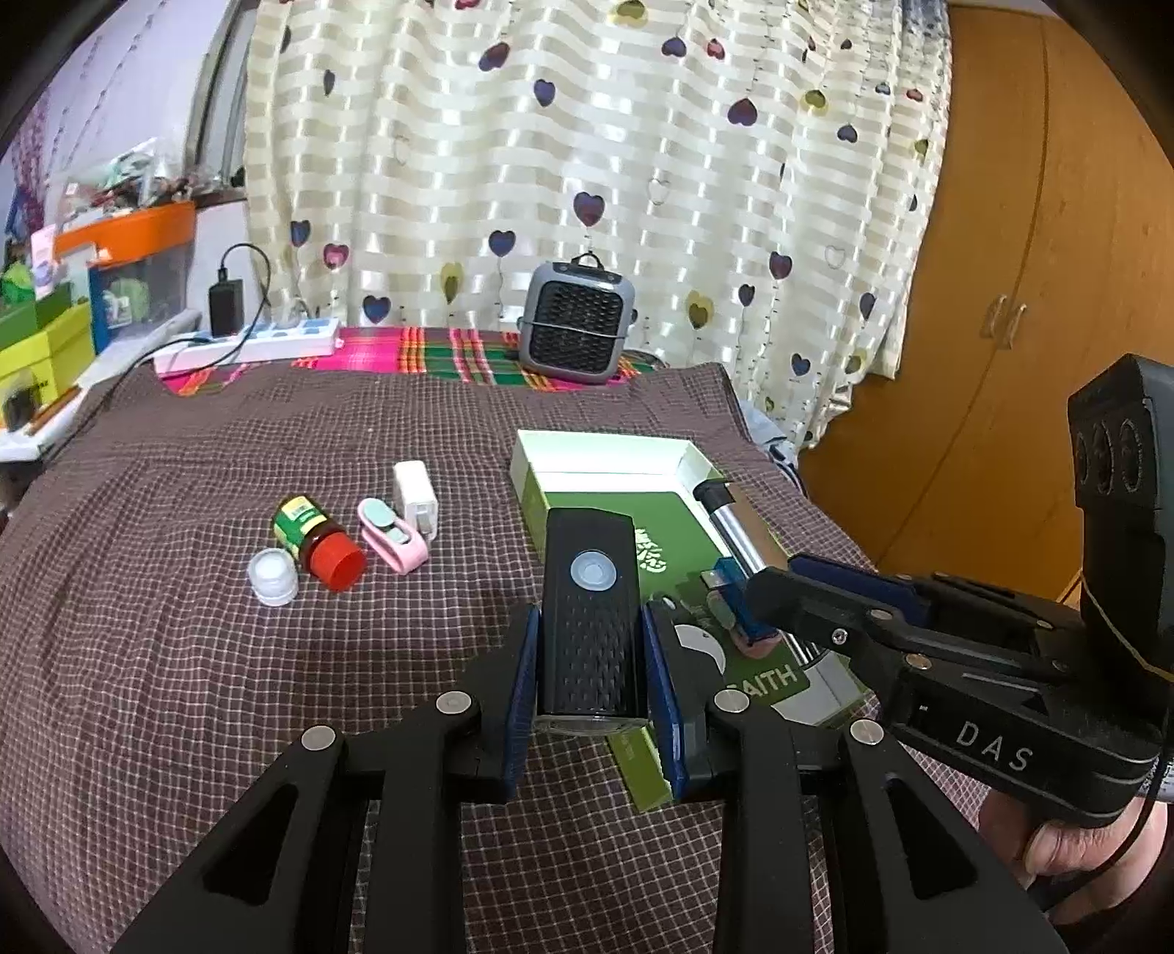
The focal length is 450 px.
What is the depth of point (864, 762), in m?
0.055
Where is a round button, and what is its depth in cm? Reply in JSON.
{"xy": [593, 570], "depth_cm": 12.2}
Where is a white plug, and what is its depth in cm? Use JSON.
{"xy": [415, 496], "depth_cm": 23.9}
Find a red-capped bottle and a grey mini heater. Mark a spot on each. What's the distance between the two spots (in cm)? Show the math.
Red-capped bottle: pixel (316, 540), depth ≈ 20.0 cm
Grey mini heater: pixel (577, 331), depth ≈ 47.3 cm
Gap in the image plane ≈ 24.1 cm
Depth gap = 47.3 - 20.0 = 27.3 cm
Distance = sqrt(gap in the image plane^2 + depth gap^2) = sqrt(24.1^2 + 27.3^2) = 36.4 cm
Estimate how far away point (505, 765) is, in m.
0.066
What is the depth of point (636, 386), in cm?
48.8
